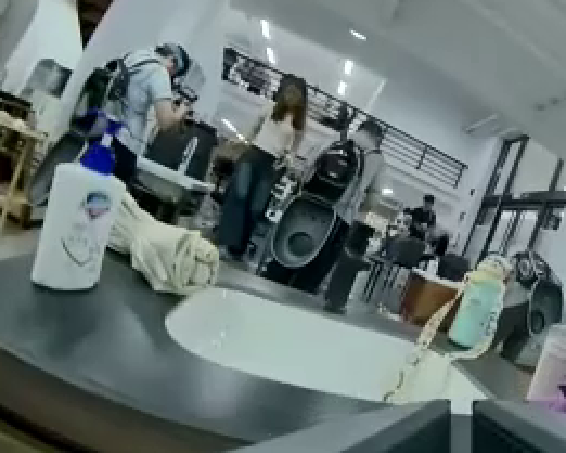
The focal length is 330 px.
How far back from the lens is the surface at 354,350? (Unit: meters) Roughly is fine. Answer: I'd say 0.51 meters.
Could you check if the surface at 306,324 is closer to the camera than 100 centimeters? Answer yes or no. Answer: yes
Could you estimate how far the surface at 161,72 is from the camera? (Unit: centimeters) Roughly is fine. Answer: Roughly 184 centimeters.
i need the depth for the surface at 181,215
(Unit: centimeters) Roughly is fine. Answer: I'd estimate 300 centimeters.
